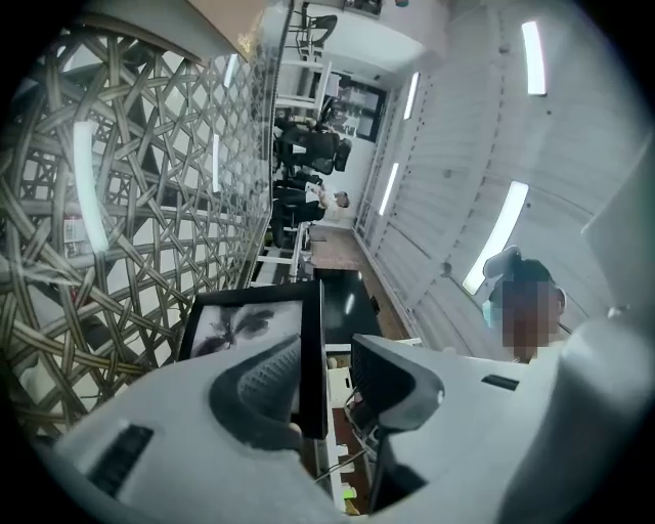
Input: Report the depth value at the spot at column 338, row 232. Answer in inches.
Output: 196 in
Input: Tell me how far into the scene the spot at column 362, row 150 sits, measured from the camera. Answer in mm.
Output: 4177 mm
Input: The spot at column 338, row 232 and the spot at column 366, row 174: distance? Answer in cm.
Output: 214 cm
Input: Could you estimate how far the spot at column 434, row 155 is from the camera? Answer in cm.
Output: 220 cm
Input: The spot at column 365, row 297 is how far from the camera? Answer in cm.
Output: 192 cm
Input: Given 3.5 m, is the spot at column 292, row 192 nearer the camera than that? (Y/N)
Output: Y
